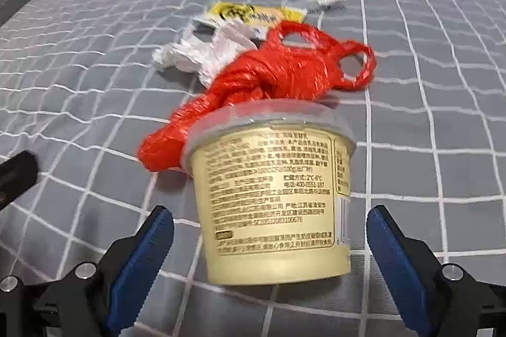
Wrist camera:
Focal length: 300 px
the pale yellow yogurt cup_width: 6.4 centimetres
range to the pale yellow yogurt cup: 11.1 centimetres
